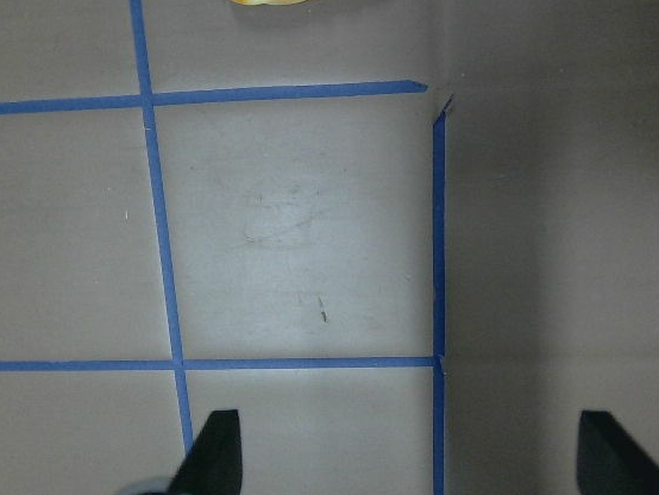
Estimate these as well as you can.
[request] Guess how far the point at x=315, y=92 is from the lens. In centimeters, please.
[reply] Estimated at 45 centimeters.
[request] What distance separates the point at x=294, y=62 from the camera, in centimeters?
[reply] The depth is 45 centimeters.
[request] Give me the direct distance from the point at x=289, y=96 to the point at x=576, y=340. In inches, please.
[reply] Around 13 inches.
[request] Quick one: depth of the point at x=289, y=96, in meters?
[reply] The camera is 0.45 meters from the point at x=289, y=96.
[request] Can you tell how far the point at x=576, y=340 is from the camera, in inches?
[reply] Somewhere near 19 inches.
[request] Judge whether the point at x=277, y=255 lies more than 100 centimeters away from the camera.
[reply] no
